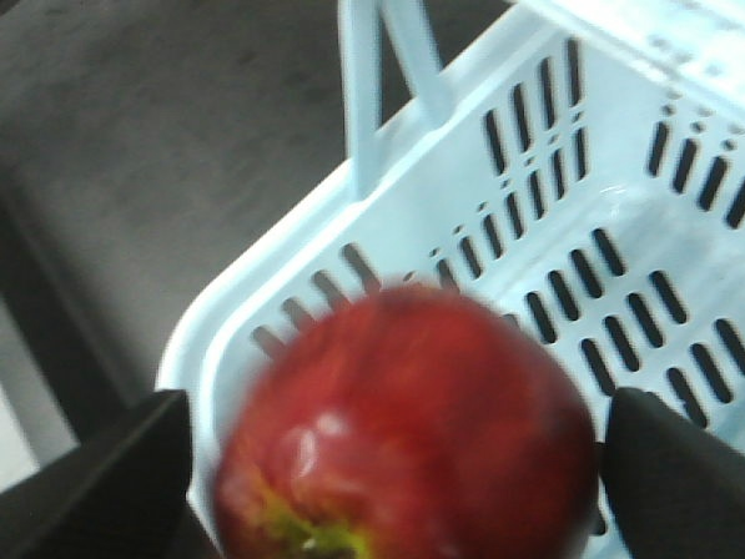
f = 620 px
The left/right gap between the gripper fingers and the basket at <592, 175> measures 102 millimetres right.
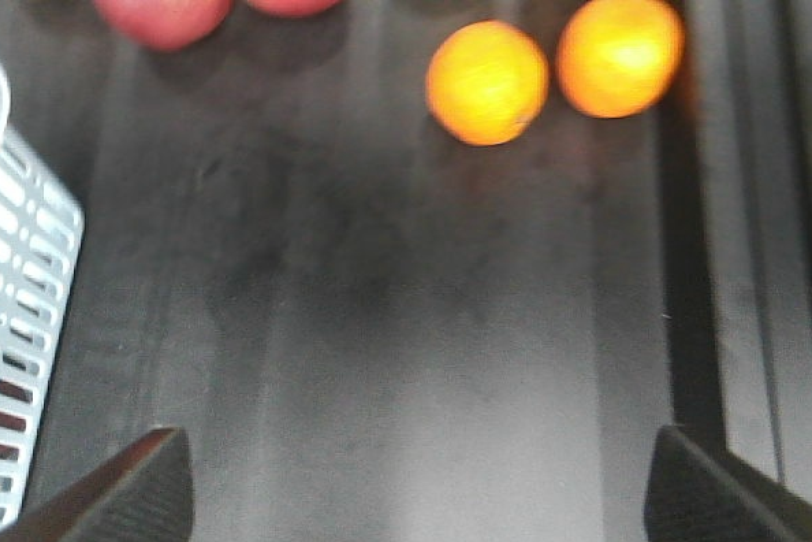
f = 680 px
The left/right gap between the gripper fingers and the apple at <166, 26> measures 169 millimetres left.
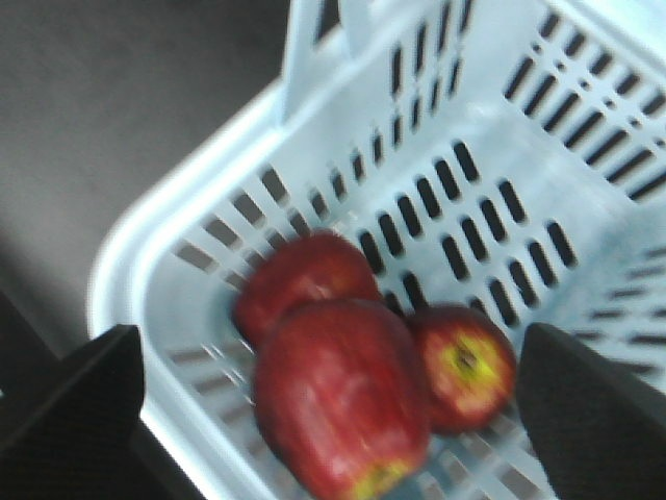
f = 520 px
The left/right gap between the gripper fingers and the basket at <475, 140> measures 99 millimetres right.
